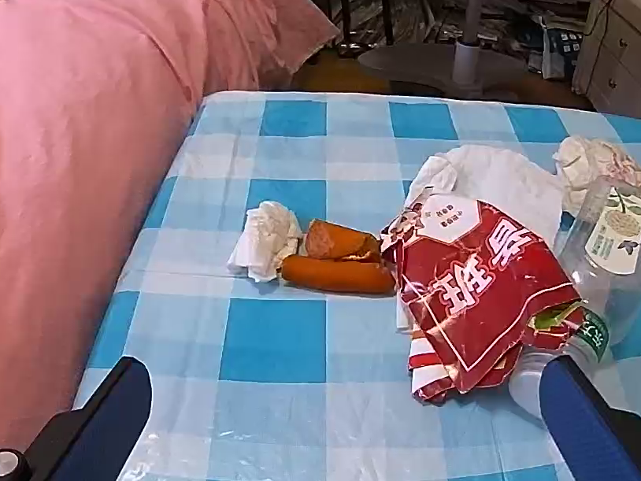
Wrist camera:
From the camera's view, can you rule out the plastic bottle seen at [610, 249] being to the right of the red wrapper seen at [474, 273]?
No
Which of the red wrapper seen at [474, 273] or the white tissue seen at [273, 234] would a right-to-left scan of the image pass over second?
The white tissue
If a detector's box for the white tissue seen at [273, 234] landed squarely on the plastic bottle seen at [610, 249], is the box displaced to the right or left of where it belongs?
Right
